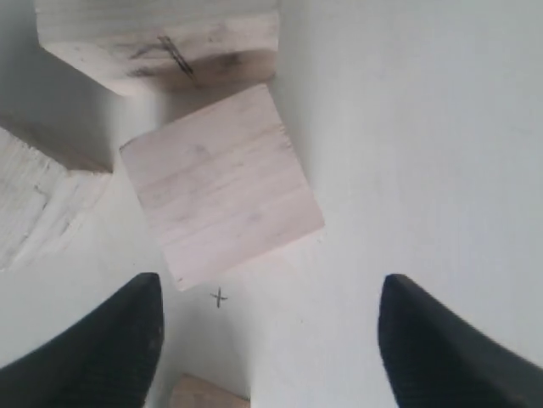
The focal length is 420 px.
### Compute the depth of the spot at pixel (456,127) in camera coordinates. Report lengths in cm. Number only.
21.5

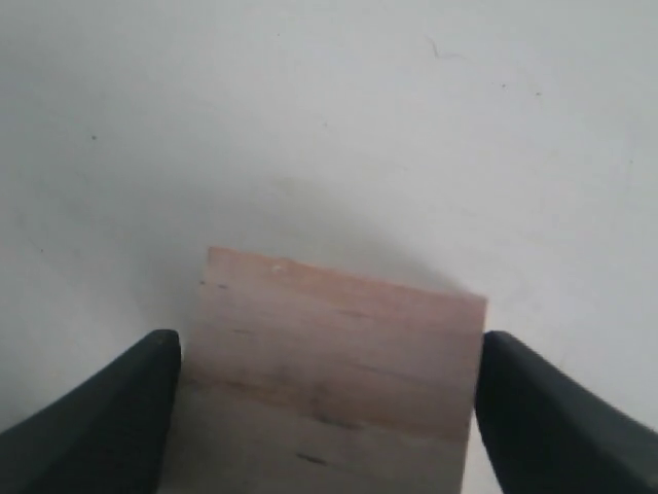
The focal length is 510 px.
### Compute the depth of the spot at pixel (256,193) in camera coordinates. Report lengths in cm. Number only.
18.1

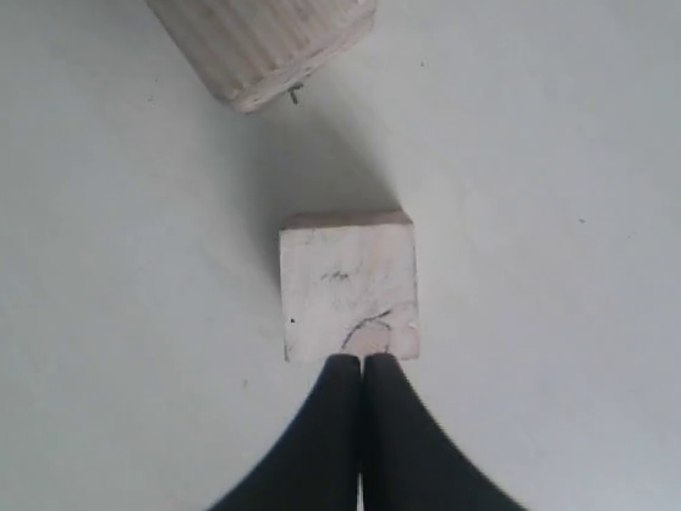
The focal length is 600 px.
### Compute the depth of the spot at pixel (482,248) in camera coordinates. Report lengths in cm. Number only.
20.6

